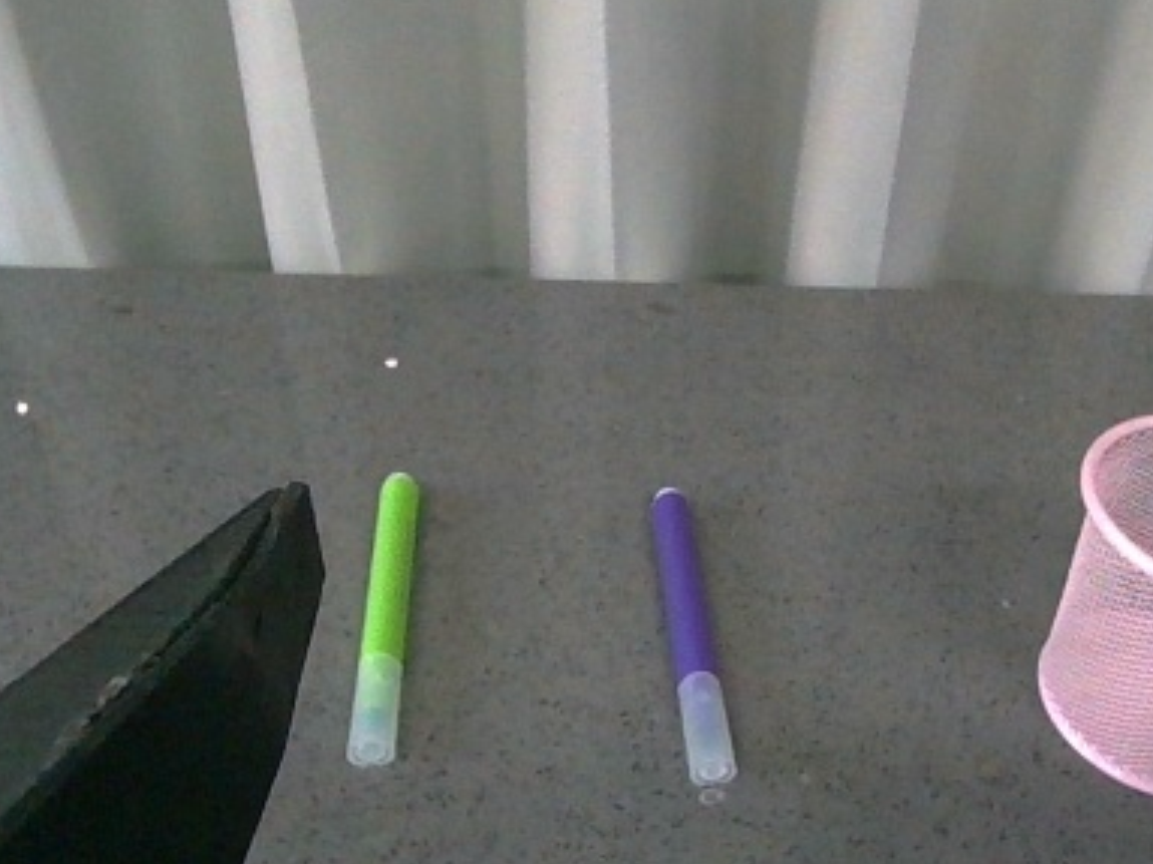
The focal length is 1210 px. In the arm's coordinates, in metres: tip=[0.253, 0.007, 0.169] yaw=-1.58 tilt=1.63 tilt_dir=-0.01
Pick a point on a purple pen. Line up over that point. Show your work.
Purple pen: pixel (687, 612)
Going straight down, the gripper lands: below the image
Error right in the image ≈ 0.001 m
Error up in the image ≈ 0.264 m
Image right, in the arm's axes = (cos(yaw), sin(yaw)) = (cos(-1.58), sin(-1.58)) = (-0.009, -1.000)
Image up, in the arm's axes = (-sin(yaw), cos(yaw)) = (1.000, -0.009)
Move = error right * image right + error up * image up = 0.001 * (-0.009, -1.000) + 0.264 * (1.000, -0.009) = (0.264, -0.003) m
Goal = tip + move = (0.253, 0.007) + (0.264, -0.003) = (0.517, 0.004) m
Length of the move = sqrt(0.264^2 + (-0.003)^2) = 0.264 m
Lined up already (within 0.02 m)? 0.264 >= 0.02, so no
